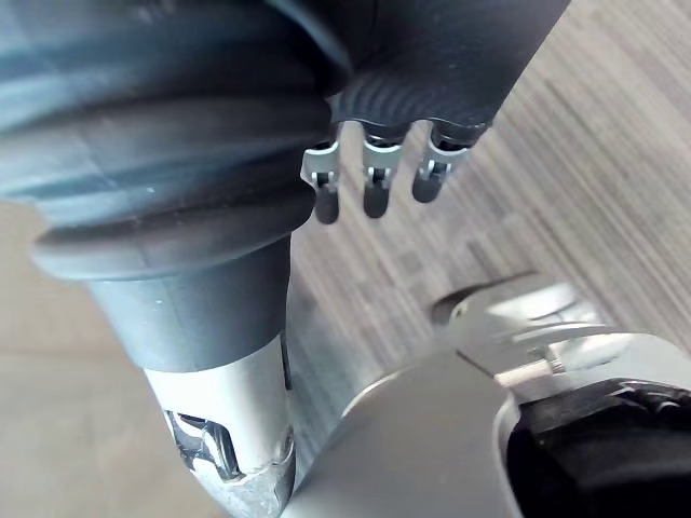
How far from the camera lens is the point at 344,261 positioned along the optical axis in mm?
609

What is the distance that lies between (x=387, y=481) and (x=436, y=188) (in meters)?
0.125

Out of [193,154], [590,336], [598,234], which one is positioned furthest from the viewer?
[598,234]

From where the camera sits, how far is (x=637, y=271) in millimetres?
485

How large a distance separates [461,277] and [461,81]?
50.7 cm

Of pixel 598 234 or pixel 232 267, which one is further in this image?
pixel 598 234

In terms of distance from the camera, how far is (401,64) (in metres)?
0.071

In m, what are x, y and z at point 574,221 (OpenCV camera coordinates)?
(0.377, -0.081, 0.514)

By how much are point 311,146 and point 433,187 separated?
0.107 metres

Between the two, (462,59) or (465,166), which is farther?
(465,166)

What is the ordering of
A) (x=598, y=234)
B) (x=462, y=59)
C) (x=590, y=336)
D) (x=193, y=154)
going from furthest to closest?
(x=598, y=234), (x=590, y=336), (x=462, y=59), (x=193, y=154)

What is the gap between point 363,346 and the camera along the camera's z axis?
0.587 metres

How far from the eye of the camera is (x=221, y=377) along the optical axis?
70 millimetres

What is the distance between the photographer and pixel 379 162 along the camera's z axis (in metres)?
0.127

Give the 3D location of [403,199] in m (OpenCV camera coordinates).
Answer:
(0.121, -0.133, 0.590)

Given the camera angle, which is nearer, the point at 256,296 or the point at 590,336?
the point at 256,296

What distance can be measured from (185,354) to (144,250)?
0.079 feet

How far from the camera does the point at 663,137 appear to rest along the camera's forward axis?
1.595 ft

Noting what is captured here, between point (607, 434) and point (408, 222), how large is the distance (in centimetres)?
47.7

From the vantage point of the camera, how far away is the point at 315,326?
2.014 ft

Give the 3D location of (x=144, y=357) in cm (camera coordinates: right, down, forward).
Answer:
(-4.0, 1.8, 6.7)

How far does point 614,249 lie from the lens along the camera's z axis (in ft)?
1.624

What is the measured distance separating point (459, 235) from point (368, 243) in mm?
158
